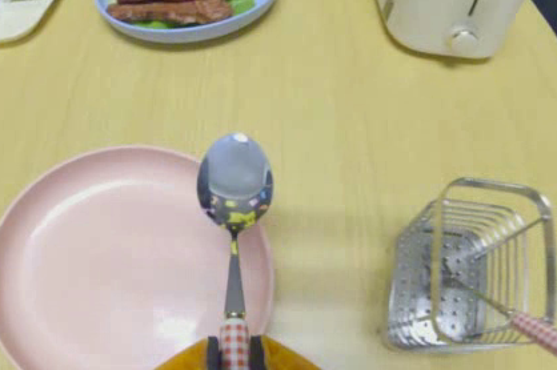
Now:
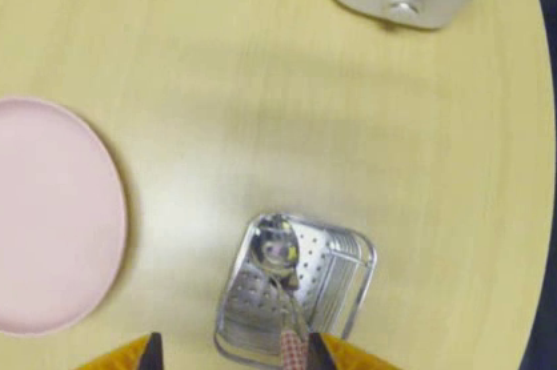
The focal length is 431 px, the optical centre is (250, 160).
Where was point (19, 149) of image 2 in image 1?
[119, 205]
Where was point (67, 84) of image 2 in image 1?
[165, 139]
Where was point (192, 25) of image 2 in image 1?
[282, 79]
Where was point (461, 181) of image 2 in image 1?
[554, 184]
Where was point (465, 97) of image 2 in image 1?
[530, 114]
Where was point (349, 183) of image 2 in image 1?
[467, 200]
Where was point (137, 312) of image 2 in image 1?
out of view
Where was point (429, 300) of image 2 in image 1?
out of view
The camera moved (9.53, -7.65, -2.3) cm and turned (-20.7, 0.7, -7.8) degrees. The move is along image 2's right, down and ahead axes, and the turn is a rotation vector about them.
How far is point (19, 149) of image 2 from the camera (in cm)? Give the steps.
Match in image 1: (119, 205)
Lens distortion: too large to triangulate
Estimated depth ~ 32.3 cm
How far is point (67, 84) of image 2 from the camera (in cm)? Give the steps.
Match in image 1: (165, 139)
Lens distortion: too large to triangulate
Estimated depth ~ 34.2 cm
